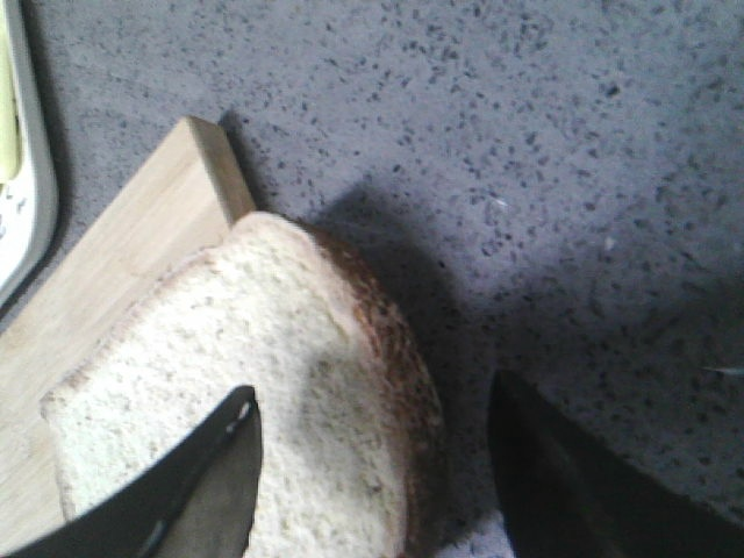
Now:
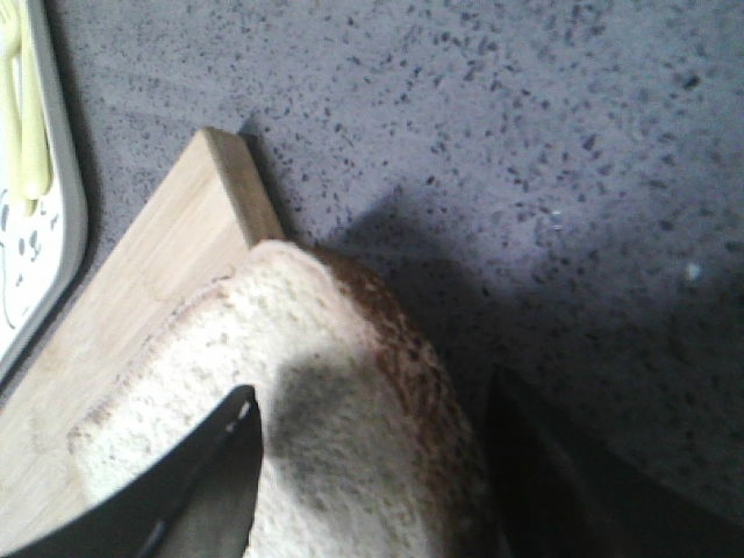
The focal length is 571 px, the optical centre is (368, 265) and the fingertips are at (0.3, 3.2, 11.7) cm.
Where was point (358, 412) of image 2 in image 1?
[335, 359]
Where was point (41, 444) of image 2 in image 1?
[2, 420]
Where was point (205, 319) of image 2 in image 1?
[190, 284]
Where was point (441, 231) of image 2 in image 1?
[404, 213]
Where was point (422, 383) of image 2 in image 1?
[390, 332]
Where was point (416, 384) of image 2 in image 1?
[385, 333]
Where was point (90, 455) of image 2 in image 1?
[64, 418]
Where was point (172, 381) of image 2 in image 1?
[155, 342]
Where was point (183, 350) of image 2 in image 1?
[167, 313]
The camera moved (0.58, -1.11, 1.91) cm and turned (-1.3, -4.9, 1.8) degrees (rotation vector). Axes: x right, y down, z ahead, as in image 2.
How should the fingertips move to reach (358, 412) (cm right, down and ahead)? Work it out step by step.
In image 1: (335, 359)
Lens distortion: small
Without the rotation = (335, 359) rotated by (1.3, 4.9, -1.8) degrees = (387, 346)
Disparity in y = 346 - 412 = -66 px
Pixels from centre = 346 - 265 = 81 px
Depth = (focal length * move down - pixels from centre * move ahead) / disparity = (571 * (-1.11) - 81 * 1.91) / (-66) = (-633.81 - 154.71) / (-66) = -788.52 / (-66) = 11.9 cm
Right of the camera = (x - centre x) * depth / focal length = (358 - 368) * 11.9 / 571 = -0.2 cm
Down from the camera = (y - centre y) * depth / focal length = (412 - 265) * 11.9 / 571 = 3.1 cm
From the fingertips = (right, down, depth) - fingertips = (-0.2, 3.1, 11.9) - (0.3, 3.2, 11.7) = (-0.5, -0.1, 0.2) cm
Would the fingertips close on that exact spot? yes
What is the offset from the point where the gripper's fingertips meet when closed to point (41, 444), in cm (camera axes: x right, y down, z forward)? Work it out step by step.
In image 1: (2, 420)
Lens distortion: small
Without the rotation = (2, 420) rotated by (1.3, 4.9, -1.8) degrees = (74, 409)
Disparity in y = 409 - 444 = -35 px
Pixels from centre = 409 - 265 = 144 px
Depth = (focal length * move down - pixels from centre * move ahead) / disparity = (571 * (-1.11) - 144 * 1.91) / (-35) = (-633.81 - 275.04) / (-35) = -908.85 / (-35) = 26.0 cm
Right of the camera ≈ -14.7 cm
Down from the camera ≈ 8.0 cm
From the fingertips = (right, down, depth) - fingertips = (-14.7, 8.0, 26.0) - (0.3, 3.2, 11.7) = (-15.0, 4.8, 14.3) cm
Would the fingertips close on that exact spot? no
